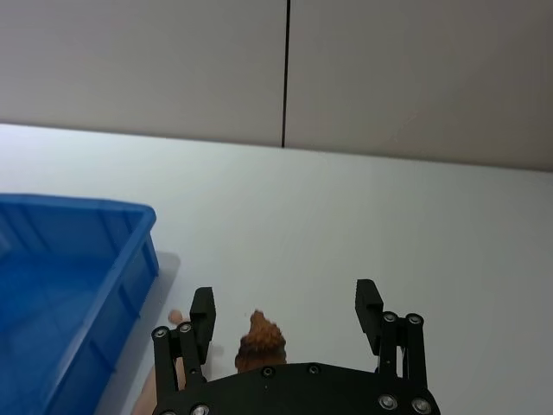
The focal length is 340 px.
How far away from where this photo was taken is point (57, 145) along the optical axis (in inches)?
19.95

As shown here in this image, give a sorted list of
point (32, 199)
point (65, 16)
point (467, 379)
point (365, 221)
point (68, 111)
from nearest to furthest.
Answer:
point (467, 379) → point (32, 199) → point (365, 221) → point (65, 16) → point (68, 111)

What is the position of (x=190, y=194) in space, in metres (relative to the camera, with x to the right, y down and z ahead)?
(-0.106, -0.016, 0.428)

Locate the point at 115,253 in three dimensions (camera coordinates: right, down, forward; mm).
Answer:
(-158, 45, 334)

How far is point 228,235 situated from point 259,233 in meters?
0.034

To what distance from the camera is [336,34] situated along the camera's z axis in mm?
413

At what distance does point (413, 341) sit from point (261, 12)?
40.4 centimetres

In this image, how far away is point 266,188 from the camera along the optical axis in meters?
0.441

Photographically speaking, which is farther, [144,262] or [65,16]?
[65,16]

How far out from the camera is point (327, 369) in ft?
0.361

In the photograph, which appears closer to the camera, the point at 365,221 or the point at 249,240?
the point at 249,240

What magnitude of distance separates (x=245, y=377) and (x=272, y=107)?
16.77 inches

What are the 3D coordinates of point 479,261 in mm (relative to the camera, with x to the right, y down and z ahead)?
(215, 56, 354)

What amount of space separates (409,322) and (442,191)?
13.54 inches

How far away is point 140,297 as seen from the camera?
299 mm

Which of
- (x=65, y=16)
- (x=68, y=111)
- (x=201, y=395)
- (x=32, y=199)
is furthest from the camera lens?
(x=68, y=111)

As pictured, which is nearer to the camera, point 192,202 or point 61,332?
point 61,332

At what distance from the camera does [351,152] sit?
51.4 cm

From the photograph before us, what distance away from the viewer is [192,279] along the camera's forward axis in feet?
1.085

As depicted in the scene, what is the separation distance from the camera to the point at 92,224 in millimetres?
312

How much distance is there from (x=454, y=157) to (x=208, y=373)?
437 mm

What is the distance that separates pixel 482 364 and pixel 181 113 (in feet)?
1.559

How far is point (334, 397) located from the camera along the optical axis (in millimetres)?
101
